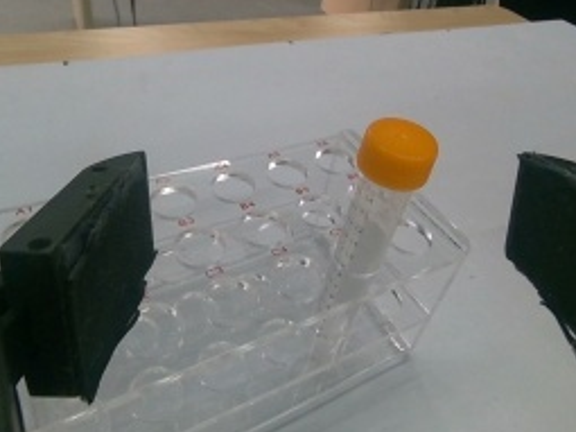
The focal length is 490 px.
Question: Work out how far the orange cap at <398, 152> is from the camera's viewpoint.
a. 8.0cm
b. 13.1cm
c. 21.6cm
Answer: b

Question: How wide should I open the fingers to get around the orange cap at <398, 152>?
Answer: 1.9cm

